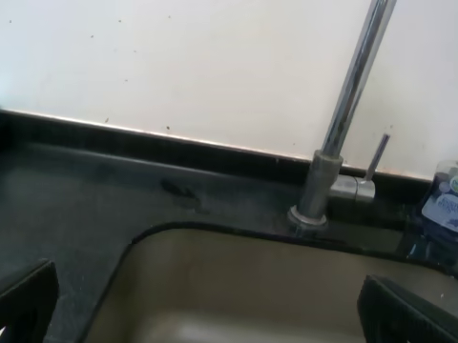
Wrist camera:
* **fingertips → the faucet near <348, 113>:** 0.33 meters.
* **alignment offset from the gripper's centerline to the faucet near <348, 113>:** 0.16 meters to the right / 0.03 meters down.
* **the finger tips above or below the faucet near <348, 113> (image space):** Below.
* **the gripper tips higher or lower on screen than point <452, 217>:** Lower.
